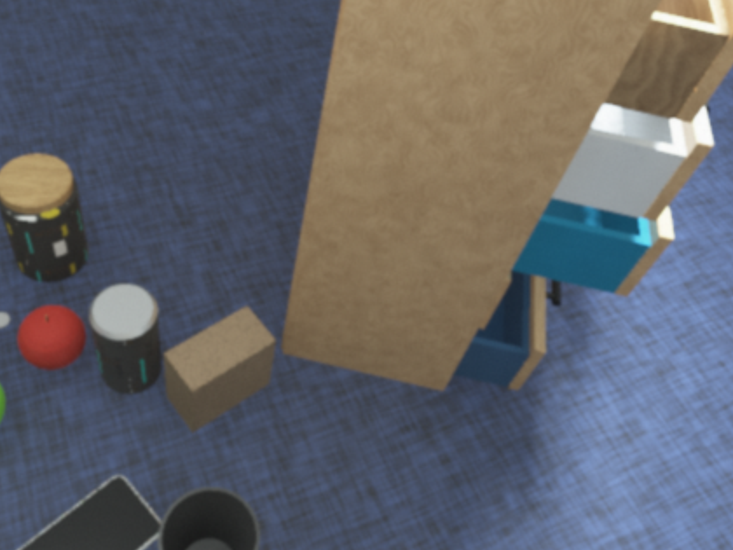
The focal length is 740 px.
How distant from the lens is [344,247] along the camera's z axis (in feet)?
2.271

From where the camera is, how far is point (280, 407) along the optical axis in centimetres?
81.9

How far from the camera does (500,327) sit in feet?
3.027

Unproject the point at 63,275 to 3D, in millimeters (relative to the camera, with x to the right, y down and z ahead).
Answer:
(-357, 0, 849)

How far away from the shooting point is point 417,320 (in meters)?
0.768

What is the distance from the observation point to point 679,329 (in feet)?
3.251

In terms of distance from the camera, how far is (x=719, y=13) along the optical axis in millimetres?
511

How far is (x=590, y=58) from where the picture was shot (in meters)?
0.501

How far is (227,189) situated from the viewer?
39.08 inches

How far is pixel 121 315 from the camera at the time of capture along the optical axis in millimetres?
711
